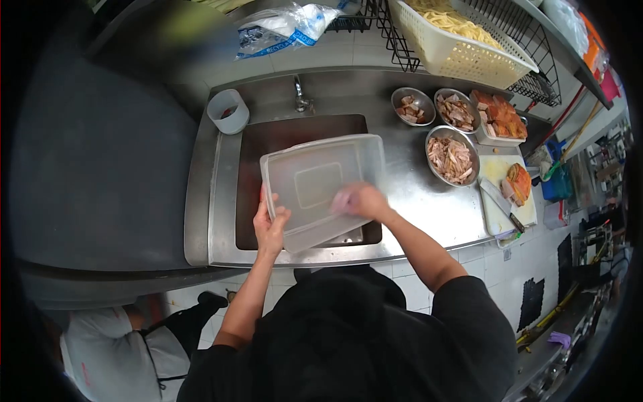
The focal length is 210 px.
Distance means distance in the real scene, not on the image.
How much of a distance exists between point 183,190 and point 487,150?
125.2 cm

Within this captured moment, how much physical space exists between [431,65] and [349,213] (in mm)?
434

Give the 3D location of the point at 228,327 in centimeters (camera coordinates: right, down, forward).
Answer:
(-20.8, 28.7, 33.9)

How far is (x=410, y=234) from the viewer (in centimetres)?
46.0

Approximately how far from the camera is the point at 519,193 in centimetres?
59.1

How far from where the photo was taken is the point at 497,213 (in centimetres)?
62.1

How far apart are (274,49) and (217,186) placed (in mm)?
613

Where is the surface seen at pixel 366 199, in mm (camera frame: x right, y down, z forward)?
(115, 14, 562)

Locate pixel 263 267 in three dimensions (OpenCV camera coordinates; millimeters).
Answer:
(-136, 162, 419)

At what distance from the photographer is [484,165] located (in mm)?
701

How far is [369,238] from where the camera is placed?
95.1 centimetres

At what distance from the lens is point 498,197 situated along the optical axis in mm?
639

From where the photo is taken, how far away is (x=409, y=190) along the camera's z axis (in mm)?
702

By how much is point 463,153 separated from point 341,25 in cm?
60.1

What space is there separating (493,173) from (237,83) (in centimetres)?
115.8

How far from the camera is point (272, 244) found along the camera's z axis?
415mm

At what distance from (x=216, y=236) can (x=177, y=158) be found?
31.3 cm

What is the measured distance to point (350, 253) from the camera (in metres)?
0.646
